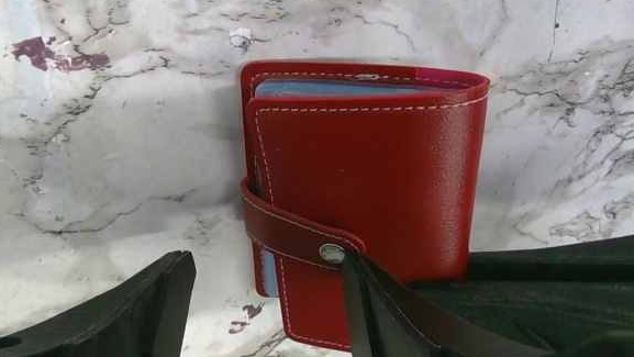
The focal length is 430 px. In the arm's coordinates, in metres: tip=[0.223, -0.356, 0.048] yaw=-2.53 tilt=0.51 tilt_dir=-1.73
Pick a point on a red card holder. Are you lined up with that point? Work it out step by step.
Red card holder: at (371, 176)
Going straight down, the gripper lands at: (255, 243)
Offset right in the image ≈ 0.030 m
Offset up in the image ≈ 0.034 m
Image right, in the arm's axes = (cos(yaw), sin(yaw)) = (cos(-2.53), sin(-2.53)) = (-0.819, -0.574)
Image up, in the arm's axes = (-sin(yaw), cos(yaw)) = (0.574, -0.819)
Move = offset right × image right + offset up × image up = 0.030 × (-0.819, -0.574) + 0.034 × (0.574, -0.819) = (-0.005, -0.045) m
New position = tip + move = (0.223, -0.356) + (-0.005, -0.045) = (0.218, -0.401) m
Distance to move = √((-0.005)² + (-0.045)²) = 0.045 m
Lined up (within 0.02 m)? 0.045 ≥ 0.02, so no
